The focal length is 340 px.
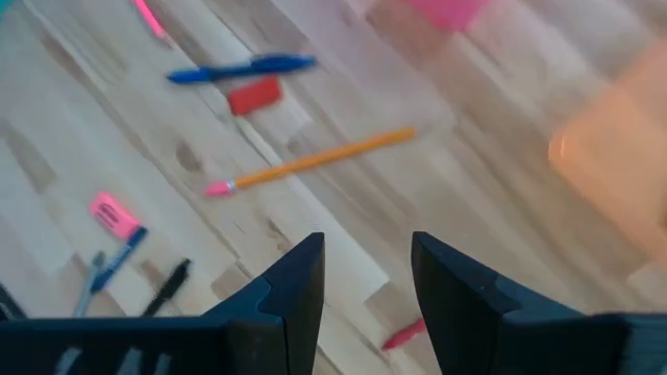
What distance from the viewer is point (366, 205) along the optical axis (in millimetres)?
283

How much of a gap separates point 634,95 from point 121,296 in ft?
1.54

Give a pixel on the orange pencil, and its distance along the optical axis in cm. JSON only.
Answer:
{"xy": [312, 159], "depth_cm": 28.9}

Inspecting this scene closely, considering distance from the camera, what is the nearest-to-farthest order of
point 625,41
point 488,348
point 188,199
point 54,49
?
1. point 488,348
2. point 625,41
3. point 188,199
4. point 54,49

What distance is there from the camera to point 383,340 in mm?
282

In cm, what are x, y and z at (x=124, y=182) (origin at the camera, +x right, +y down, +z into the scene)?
(-20.9, -0.6, 32.4)

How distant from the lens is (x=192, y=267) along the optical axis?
1.026ft

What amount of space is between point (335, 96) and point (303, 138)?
44mm

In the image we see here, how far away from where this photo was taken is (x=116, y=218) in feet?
1.07

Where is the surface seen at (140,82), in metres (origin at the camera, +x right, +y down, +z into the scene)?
(-0.191, -0.101, 0.319)

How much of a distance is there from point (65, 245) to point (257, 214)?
0.695 ft

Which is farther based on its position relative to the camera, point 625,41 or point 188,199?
point 188,199

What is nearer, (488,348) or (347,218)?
(488,348)

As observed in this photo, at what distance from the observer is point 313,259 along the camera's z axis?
8.3 cm

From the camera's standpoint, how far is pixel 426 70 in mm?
272

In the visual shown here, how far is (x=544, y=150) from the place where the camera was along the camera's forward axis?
258 millimetres

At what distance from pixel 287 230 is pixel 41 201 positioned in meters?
0.27

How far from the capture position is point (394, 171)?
10.97 inches
